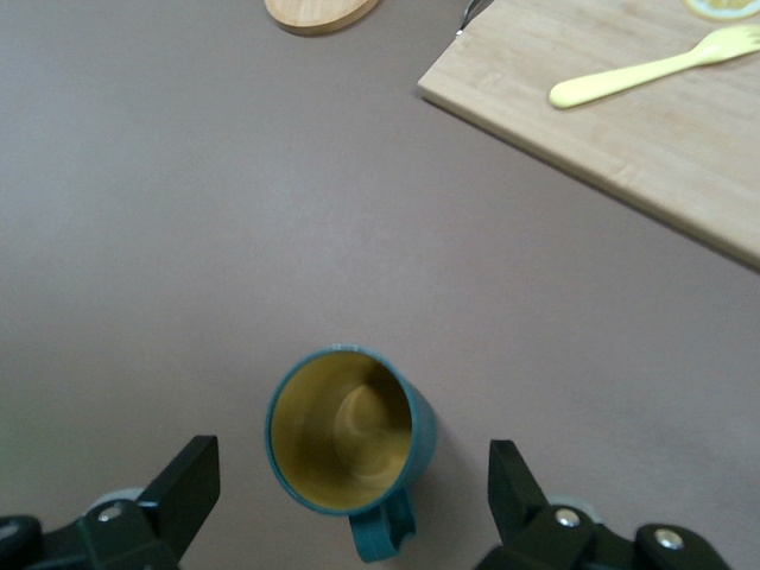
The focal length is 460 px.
Q: In the image, to move the cup at column 349, row 426 to the cutting board at column 671, row 145, is the direction down or up?
A: up
Q: To reach the cup at column 349, row 426, which way would the cutting board at column 671, row 145 need to slide across the image, right or left?
A: left
Q: After a forward step of 0.28 metres, would the gripper's fingertips sit beyond the cutting board at column 671, row 145? (Y/N)
A: Y
Q: Suppose the gripper extends 0.4 metres forward. Do the fingertips end up short of the point level with the cup at column 349, row 426? (Y/N)
A: N
